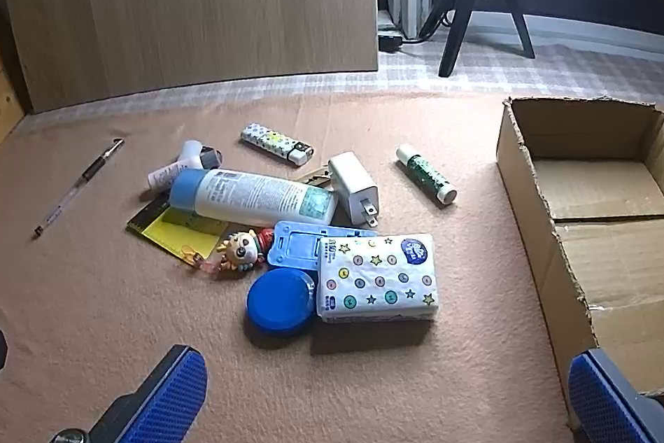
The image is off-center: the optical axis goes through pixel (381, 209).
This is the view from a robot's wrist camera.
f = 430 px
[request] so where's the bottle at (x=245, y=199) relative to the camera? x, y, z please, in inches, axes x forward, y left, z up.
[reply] (12.9, 4.3, 0.8)
